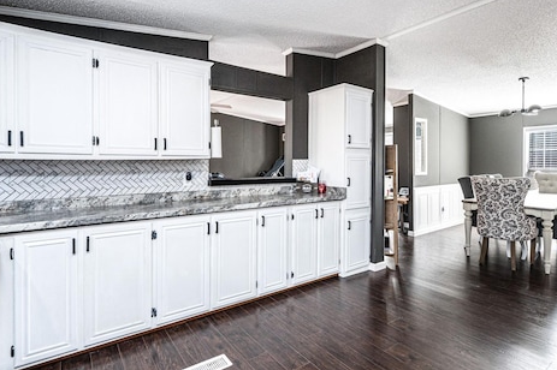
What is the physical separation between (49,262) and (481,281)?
13.1 feet

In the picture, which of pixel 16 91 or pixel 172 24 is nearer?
pixel 16 91

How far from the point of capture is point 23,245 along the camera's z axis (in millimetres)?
2054

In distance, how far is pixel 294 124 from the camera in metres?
3.95

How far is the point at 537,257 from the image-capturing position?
14.0ft

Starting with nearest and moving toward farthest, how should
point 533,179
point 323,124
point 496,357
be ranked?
point 496,357 → point 323,124 → point 533,179

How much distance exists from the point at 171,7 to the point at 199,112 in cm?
92

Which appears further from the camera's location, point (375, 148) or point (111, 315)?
point (375, 148)

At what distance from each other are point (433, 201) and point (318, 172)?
355cm

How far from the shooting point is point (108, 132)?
8.67 ft

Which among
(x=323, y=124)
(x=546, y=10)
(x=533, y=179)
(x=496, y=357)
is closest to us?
(x=496, y=357)

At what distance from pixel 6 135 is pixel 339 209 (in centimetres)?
299

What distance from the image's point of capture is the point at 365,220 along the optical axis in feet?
12.5

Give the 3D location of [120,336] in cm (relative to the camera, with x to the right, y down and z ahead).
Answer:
(-113, 109, 243)

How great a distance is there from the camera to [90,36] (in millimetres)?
2885

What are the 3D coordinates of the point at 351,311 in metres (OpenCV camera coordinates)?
(0.66, 1.11, 2.82)

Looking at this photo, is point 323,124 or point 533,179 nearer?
point 323,124

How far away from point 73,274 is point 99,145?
0.99 m

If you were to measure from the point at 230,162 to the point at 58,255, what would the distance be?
9.93 ft

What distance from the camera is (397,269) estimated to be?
3954mm

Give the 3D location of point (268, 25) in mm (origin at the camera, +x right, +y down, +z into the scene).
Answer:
(-89, -1627, 3119)

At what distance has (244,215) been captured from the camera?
9.52ft

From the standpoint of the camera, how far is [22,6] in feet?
8.62
